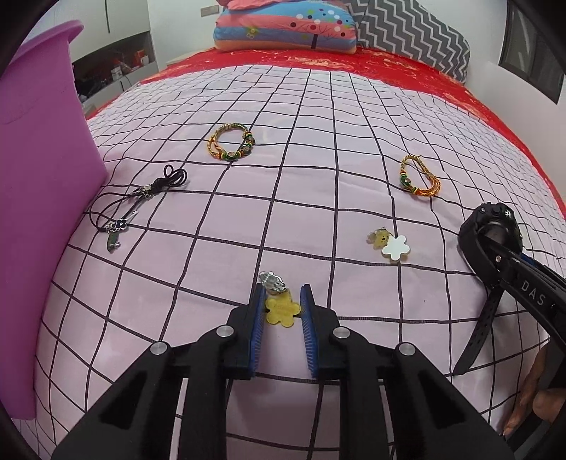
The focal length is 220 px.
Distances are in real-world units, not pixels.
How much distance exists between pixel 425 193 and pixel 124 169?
0.988ft

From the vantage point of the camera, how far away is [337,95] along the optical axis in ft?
0.992

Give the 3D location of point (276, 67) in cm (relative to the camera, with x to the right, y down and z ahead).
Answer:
(-1.7, -41.2, 41.1)

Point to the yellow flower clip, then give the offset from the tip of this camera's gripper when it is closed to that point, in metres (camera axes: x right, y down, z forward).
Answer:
(282,310), offset (0.000, 0.006, -0.015)

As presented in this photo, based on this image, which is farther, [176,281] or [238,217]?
[238,217]

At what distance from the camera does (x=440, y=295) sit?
11.8 cm

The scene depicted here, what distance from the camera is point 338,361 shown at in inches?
2.59

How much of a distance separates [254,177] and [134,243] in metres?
0.109

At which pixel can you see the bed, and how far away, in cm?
[248, 226], 14.4 cm

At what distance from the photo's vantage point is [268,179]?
0.170 m

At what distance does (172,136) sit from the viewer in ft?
0.701

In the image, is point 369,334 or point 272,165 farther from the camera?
point 272,165

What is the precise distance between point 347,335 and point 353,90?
0.418 metres

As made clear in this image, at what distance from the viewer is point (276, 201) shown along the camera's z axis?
0.156 m

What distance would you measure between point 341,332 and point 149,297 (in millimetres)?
114

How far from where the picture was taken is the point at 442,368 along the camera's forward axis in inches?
3.49

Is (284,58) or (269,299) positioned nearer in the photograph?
(269,299)

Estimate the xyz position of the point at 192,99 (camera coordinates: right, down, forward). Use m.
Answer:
(-0.153, -0.230, 0.288)

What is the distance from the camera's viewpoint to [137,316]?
0.107 metres
